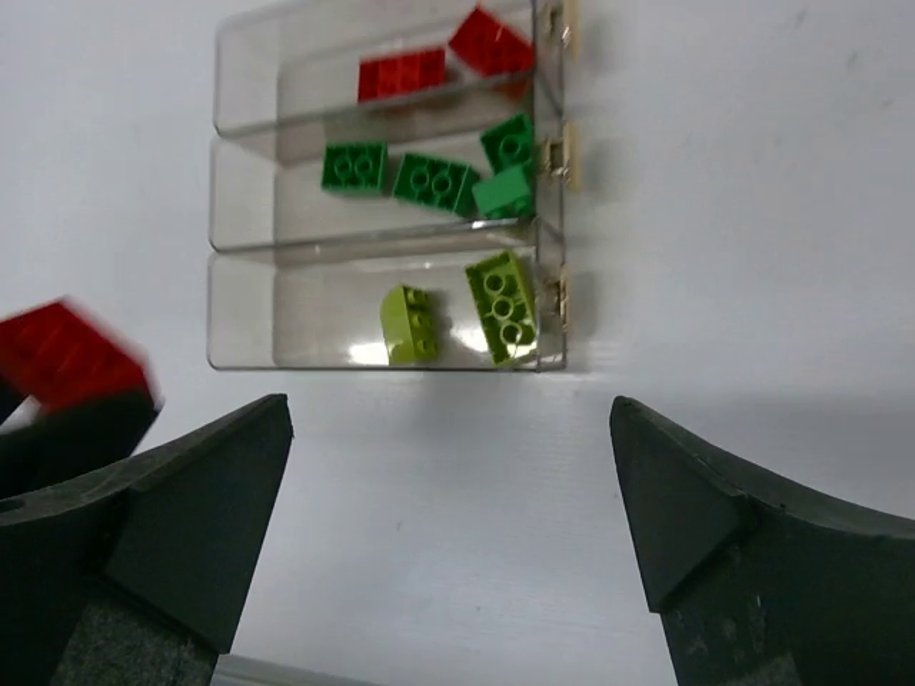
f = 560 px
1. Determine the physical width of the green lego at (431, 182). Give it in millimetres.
32
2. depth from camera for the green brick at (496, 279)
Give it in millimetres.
341
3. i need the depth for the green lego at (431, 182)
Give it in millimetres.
355
